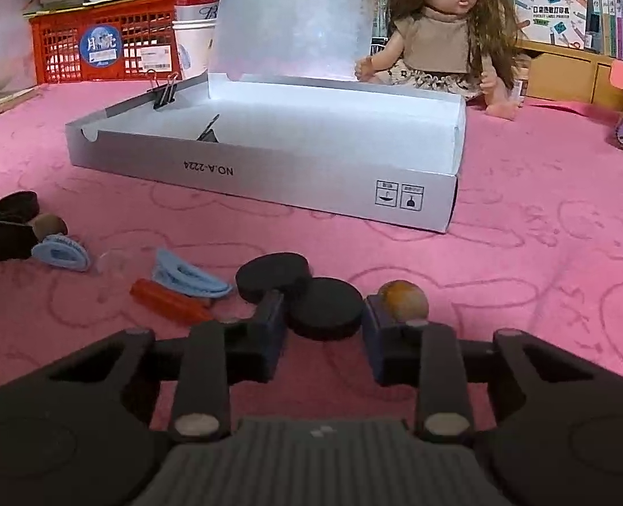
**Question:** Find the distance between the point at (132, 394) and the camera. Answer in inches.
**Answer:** About 2.8 in

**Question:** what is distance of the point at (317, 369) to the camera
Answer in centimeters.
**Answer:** About 15.4 cm

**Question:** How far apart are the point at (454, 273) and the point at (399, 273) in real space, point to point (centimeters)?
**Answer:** About 2.8 cm

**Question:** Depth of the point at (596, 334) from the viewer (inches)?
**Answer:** About 6.4 in

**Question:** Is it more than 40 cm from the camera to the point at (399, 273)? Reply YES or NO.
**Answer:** NO

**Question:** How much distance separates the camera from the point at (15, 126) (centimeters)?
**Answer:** About 42.7 cm

